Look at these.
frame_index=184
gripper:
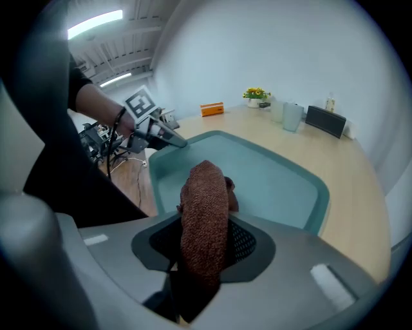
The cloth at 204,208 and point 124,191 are 175 cm apart.
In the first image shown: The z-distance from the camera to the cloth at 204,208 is 8 cm.
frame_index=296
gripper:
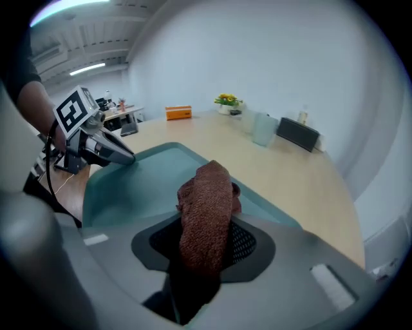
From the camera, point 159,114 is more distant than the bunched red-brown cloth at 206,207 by 168 cm.
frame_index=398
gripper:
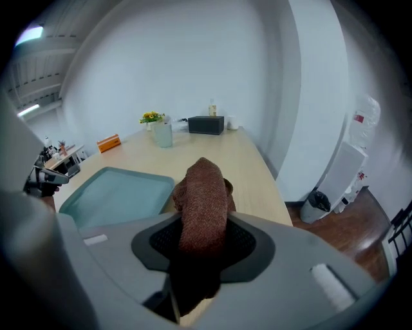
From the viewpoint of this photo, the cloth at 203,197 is 8 cm away.
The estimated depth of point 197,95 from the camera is 75 cm.
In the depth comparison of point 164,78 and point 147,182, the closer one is point 147,182.
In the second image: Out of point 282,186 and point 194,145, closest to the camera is point 282,186.
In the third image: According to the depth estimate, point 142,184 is 23 cm from the camera.
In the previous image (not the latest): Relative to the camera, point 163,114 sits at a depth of 166 cm.
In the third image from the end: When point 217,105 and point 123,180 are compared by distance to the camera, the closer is point 217,105.
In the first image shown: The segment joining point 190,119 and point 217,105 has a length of 20 cm.
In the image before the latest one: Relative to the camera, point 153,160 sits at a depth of 22 cm.
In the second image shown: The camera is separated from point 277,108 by 58 cm.
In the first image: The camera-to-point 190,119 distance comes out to 61 cm.
